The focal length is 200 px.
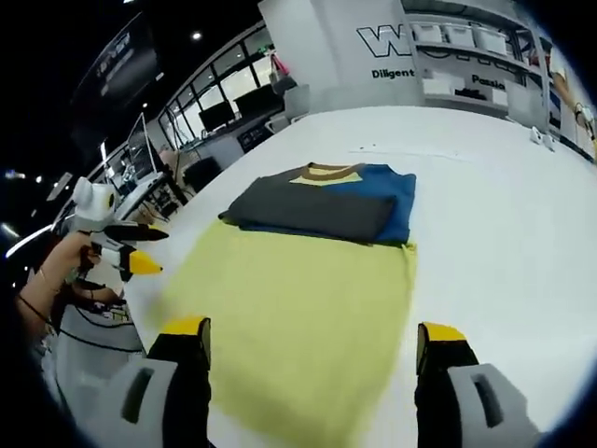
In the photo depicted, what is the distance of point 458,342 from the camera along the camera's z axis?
0.067 m

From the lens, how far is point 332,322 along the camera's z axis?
17.1 centimetres

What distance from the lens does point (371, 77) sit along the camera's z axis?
1785 mm

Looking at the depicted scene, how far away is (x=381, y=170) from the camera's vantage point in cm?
31.9

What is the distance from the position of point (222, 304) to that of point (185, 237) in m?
0.249

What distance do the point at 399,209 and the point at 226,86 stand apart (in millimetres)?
4488

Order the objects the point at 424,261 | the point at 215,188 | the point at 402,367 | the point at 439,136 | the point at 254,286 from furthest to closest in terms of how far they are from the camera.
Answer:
the point at 215,188
the point at 439,136
the point at 254,286
the point at 424,261
the point at 402,367

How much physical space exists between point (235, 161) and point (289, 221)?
2.134 meters

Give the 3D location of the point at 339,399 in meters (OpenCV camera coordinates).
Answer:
(0.023, 0.135, 0.116)

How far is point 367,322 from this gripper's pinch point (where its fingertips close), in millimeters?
58

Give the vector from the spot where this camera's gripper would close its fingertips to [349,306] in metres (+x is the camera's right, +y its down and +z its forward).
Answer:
(0.026, 0.015, 0.051)

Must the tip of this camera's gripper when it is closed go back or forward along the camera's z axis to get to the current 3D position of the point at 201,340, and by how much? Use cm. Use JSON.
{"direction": "back", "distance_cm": 5.0}

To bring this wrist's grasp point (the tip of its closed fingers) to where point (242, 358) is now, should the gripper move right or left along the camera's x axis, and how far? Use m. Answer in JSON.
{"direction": "left", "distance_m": 0.080}

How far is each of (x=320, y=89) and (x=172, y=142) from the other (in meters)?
5.237

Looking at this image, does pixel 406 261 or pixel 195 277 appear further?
pixel 195 277

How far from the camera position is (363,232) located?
0.233 meters

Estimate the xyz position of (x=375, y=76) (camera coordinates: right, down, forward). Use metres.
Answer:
(0.804, -1.955, 1.760)

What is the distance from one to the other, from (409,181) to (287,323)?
0.874 feet

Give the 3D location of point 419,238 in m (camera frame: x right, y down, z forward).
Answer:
(0.129, 0.006, 0.209)

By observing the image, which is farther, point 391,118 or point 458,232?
point 391,118

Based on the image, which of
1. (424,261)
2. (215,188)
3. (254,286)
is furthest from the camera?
(215,188)

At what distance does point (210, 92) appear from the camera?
10.344ft

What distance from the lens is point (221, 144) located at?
6.371 feet

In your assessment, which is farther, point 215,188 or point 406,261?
point 215,188

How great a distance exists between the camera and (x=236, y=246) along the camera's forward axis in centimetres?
29.6

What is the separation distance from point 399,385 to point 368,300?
0.293ft

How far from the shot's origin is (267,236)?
11.46 inches
